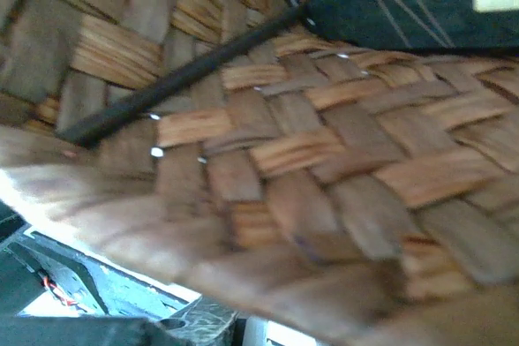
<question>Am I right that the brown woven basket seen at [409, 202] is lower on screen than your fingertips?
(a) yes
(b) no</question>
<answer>(b) no</answer>
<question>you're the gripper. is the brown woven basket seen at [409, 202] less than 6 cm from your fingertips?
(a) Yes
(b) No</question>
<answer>(b) No</answer>
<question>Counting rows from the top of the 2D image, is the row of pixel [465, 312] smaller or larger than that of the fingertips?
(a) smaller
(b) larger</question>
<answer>(b) larger</answer>
